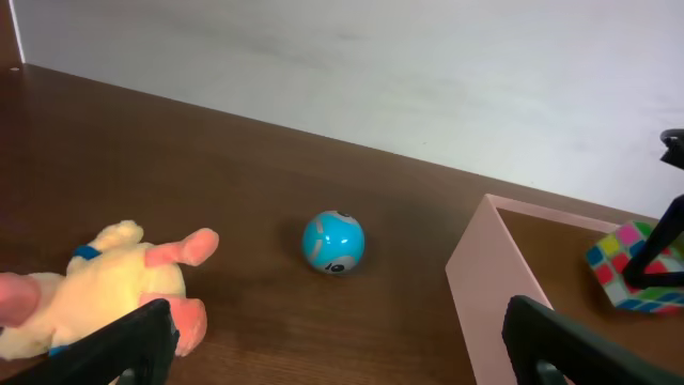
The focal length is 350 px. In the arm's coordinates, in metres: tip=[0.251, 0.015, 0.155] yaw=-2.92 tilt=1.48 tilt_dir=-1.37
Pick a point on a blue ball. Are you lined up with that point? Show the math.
Blue ball: at (333, 242)
Going straight down, the gripper lands: below the image
Offset right in the image ≈ 0.022 m
Offset up in the image ≈ 0.178 m
Image right, in the arm's axes = (cos(yaw), sin(yaw)) = (cos(-2.92), sin(-2.92)) = (-0.976, -0.220)
Image up, in the arm's axes = (-sin(yaw), cos(yaw)) = (0.220, -0.976)
Move = offset right × image right + offset up × image up = 0.022 × (-0.976, -0.220) + 0.178 × (0.220, -0.976) = (0.018, -0.179) m
New position = tip + move = (0.251, 0.015) + (0.018, -0.179) = (0.269, -0.164) m
Length of the move = √(0.018² + (-0.179)²) = 0.180 m
Lined up (within 0.02 m)? 0.180 ≥ 0.02, so no
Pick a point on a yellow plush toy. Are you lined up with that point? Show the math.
Yellow plush toy: at (58, 306)
Going straight down, the gripper lands: below the image
Offset right in the image ≈ -0.151 m
Offset up in the image ≈ 0.083 m
Image right, in the arm's axes = (cos(yaw), sin(yaw)) = (cos(-2.92), sin(-2.92)) = (-0.976, -0.220)
Image up, in the arm's axes = (-sin(yaw), cos(yaw)) = (0.220, -0.976)
Move = offset right × image right + offset up × image up = -0.151 × (-0.976, -0.220) + 0.083 × (0.220, -0.976) = (0.166, -0.048) m
New position = tip + move = (0.251, 0.015) + (0.166, -0.048) = (0.417, -0.033) m
Length of the move = √(0.166² + (-0.048)²) = 0.173 m
Lined up (within 0.02 m)? 0.173 ≥ 0.02, so no
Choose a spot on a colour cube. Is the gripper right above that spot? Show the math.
Colour cube: at (609, 256)
Going straight down, the gripper lands: below the image
Offset right in the image ≈ 0.268 m
Offset up in the image ≈ 0.173 m
Image right, in the arm's axes = (cos(yaw), sin(yaw)) = (cos(-2.92), sin(-2.92)) = (-0.976, -0.220)
Image up, in the arm's axes = (-sin(yaw), cos(yaw)) = (0.220, -0.976)
Move = offset right × image right + offset up × image up = 0.268 × (-0.976, -0.220) + 0.173 × (0.220, -0.976) = (-0.224, -0.228) m
New position = tip + move = (0.251, 0.015) + (-0.224, -0.228) = (0.027, -0.213) m
Length of the move = √((-0.224)² + (-0.228)²) = 0.320 m
Lined up (within 0.02 m)? 0.320 ≥ 0.02, so no
